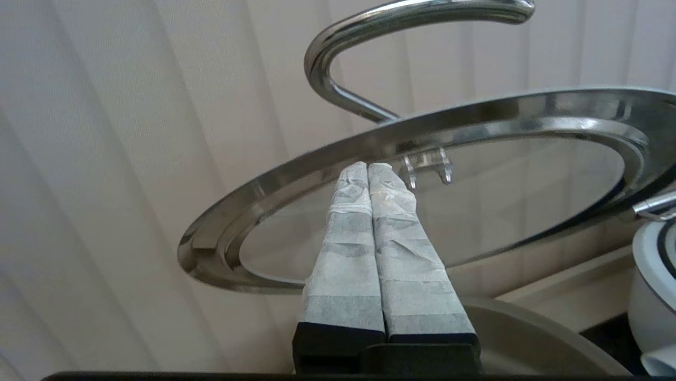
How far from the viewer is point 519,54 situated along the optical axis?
1.206ft

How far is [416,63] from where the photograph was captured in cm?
34.2

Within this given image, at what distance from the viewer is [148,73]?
284mm

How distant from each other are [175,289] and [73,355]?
0.131 meters

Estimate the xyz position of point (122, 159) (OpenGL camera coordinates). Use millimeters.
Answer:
(-193, 32, -302)

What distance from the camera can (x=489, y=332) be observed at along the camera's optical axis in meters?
0.343

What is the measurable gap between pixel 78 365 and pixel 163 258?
162 millimetres

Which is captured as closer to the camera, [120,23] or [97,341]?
[120,23]

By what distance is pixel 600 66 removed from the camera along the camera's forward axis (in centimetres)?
40.0

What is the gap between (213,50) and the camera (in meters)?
0.290

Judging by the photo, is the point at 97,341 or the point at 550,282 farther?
the point at 550,282

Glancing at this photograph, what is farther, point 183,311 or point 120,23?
point 183,311

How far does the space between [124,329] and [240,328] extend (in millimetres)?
122

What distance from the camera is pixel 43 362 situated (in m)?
0.356

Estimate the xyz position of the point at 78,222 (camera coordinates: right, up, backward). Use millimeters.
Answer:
(-241, -25, -312)

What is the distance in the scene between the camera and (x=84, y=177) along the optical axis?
300mm

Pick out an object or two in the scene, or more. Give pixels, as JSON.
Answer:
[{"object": "wire handle", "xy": [369, 21]}]

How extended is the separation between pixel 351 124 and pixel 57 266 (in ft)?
1.033
